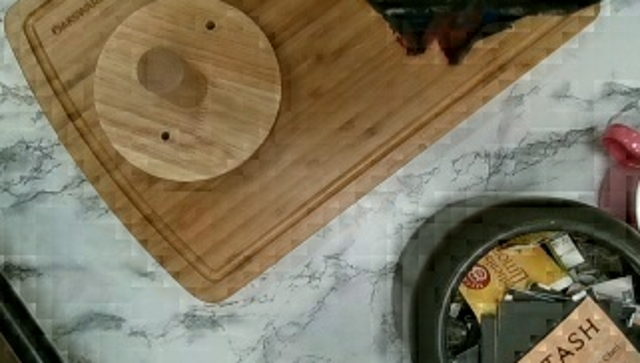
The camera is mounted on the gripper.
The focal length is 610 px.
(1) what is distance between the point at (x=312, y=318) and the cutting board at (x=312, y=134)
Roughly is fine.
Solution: ~6 in.
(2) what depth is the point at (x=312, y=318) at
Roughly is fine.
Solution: ~20 in.
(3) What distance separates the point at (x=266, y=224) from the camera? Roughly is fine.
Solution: ~19 in.
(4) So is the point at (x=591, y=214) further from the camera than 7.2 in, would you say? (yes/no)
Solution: Yes.
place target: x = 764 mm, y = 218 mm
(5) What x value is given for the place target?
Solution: 764 mm
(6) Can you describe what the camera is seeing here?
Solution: A wooden board lies on a white, grey-veined marble-look surface, with a round wooden lid resting on it. At the lower right is a dark round container full of packets, and part of something pink shows at the right edge. A dark object with ragged reddish tips reaches in from the top.
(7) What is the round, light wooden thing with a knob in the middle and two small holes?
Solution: It looks like a wooden lid.
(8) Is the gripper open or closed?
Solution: It's hard to tell, because no gripper jaws can be clearly made out in this view.
